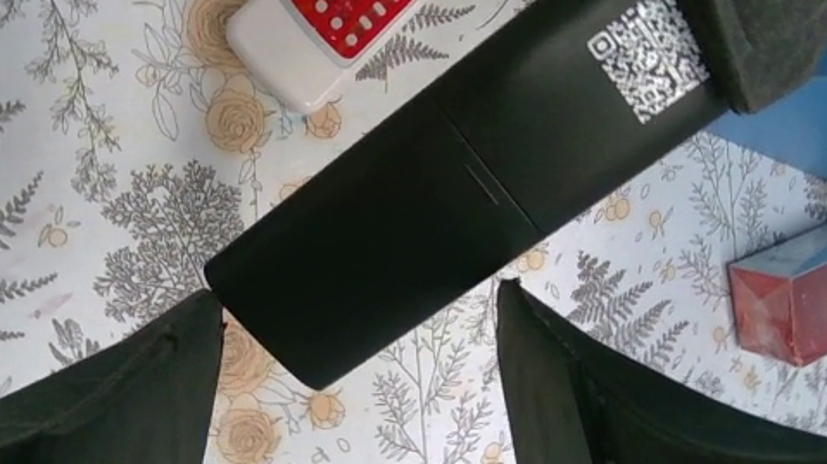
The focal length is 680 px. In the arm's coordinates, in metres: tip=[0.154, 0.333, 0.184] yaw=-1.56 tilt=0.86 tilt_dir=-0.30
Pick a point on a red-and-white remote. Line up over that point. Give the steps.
Red-and-white remote: pixel (309, 26)
Going straight down, the gripper lands at: (360, 301)
Gap right in the image ≈ 0.027 m (measured in the arm's xy plane; from this camera angle, the point appears left of the landing spot)
Gap up in the image ≈ 0.091 m
Image right, in the arm's axes = (cos(yaw), sin(yaw)) = (cos(-1.56), sin(-1.56)) = (0.011, -1.000)
Image up, in the arm's axes = (-sin(yaw), cos(yaw)) = (1.000, 0.011)
Move = gap right * image right + gap up * image up = 0.027 * (0.011, -1.000) + 0.091 * (1.000, 0.011) = (0.091, -0.026) m
Goal = tip + move = (0.154, 0.333) + (0.091, -0.026) = (0.245, 0.307) m
Distance to move = sqrt(0.091^2 + (-0.026)^2) = 0.095 m
Lined up before the move (within 0.02 m)? 0.095 >= 0.02, so no
